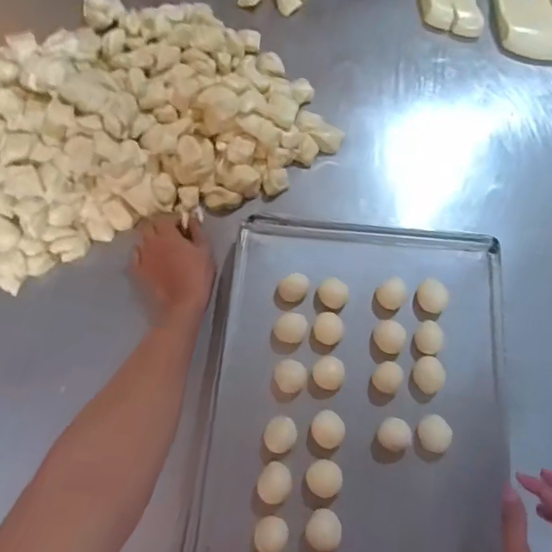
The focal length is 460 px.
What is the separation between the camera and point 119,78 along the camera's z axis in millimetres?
671

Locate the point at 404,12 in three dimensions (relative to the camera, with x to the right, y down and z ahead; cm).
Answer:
(22.7, -46.5, 76.8)

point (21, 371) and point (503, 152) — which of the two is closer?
point (503, 152)

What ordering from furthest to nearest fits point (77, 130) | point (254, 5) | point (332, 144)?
point (254, 5) > point (332, 144) > point (77, 130)

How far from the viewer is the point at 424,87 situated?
0.699 meters

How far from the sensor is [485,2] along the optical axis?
0.737 meters

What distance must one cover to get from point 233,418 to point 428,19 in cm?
69.6

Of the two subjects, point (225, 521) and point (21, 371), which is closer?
point (225, 521)

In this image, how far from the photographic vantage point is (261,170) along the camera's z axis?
659 millimetres

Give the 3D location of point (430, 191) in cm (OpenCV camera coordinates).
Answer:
(24.1, -13.2, 68.9)

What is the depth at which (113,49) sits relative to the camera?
2.175ft

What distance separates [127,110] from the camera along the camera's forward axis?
595 mm

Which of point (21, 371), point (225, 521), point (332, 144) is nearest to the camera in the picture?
point (225, 521)

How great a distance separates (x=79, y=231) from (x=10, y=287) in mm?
111

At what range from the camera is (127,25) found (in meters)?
0.678

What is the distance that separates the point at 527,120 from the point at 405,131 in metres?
0.201

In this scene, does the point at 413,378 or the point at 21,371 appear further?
the point at 21,371

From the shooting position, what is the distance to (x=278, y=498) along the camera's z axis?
0.510 m

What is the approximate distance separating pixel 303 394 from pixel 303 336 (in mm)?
67

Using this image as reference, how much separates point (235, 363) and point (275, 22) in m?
0.568

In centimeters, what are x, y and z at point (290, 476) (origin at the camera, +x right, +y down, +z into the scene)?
(1.8, 21.8, 51.6)

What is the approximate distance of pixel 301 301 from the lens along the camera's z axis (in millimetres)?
566

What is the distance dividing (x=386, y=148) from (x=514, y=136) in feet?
0.676
